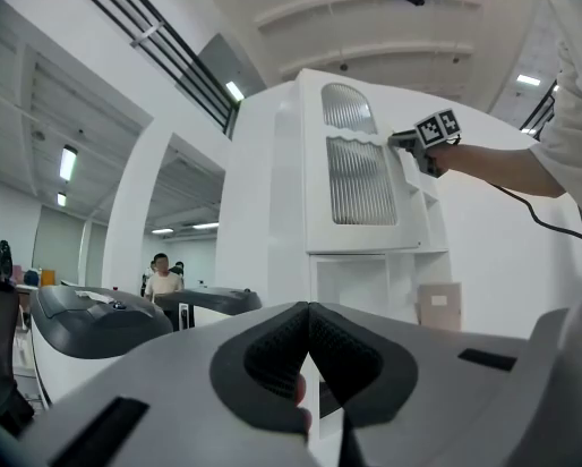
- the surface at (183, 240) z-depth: 5.54m
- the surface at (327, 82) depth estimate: 0.49m
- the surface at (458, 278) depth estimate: 0.73m
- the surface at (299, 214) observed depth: 0.38m
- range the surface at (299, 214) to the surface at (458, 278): 1.06m
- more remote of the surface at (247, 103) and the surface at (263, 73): the surface at (263, 73)
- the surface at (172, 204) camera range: 3.51m
